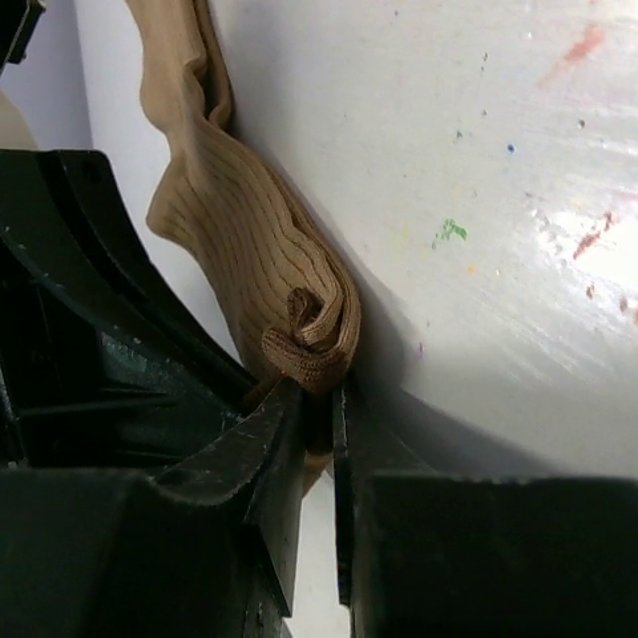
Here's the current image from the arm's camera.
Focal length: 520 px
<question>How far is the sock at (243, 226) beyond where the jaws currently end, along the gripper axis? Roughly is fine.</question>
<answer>Close to 5 cm.</answer>
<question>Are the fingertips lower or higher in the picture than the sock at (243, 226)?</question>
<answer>The fingertips are lower in the picture.</answer>
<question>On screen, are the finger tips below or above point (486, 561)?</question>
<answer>The finger tips appear above point (486, 561) in the picture.</answer>
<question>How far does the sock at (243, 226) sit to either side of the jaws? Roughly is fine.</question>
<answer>3 cm left, approximately.</answer>
